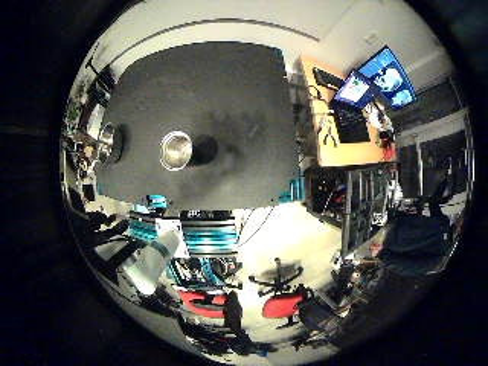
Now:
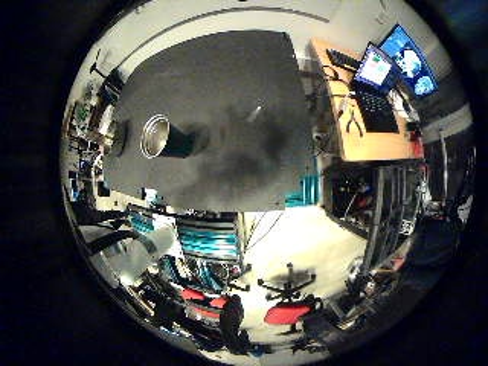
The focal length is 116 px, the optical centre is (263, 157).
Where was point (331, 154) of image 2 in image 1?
[310, 157]
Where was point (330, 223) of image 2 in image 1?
[311, 218]
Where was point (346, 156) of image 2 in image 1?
[323, 162]
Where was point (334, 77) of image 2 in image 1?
[317, 96]
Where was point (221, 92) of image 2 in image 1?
[224, 108]
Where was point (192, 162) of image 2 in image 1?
[202, 170]
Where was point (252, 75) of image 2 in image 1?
[250, 94]
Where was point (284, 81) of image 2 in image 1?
[276, 102]
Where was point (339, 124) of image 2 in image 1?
[318, 138]
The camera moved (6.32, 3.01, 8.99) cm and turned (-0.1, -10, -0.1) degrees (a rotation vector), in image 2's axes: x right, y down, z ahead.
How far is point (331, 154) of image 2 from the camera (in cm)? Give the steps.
Same point in image 1: (310, 157)
Lens distortion: too large to triangulate
Estimated depth ≈ 104.5 cm
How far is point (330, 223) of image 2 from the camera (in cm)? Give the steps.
Same point in image 1: (311, 218)
Lens distortion: too large to triangulate
Estimated depth ≈ 108.0 cm
